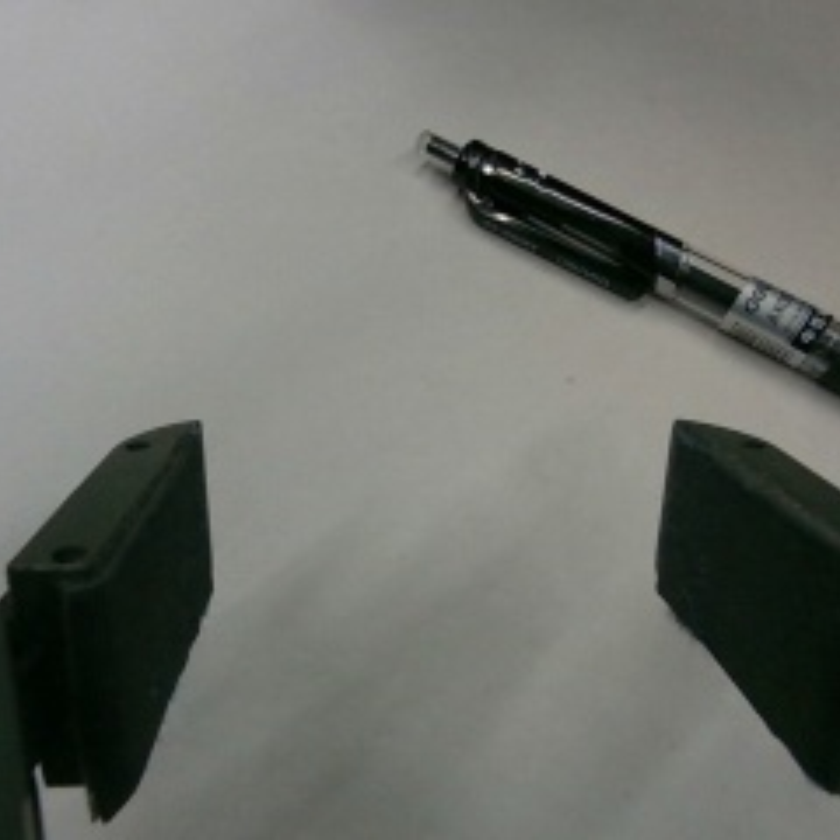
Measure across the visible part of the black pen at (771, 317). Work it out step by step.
Physical span ≈ 1.2 cm
Edge pixels: (757, 347), (785, 290)
Apparent span = √((785 − 757)² + (347 − 290)²) = 64 px
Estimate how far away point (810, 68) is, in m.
0.202
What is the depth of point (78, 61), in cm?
19.5
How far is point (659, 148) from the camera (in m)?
0.184
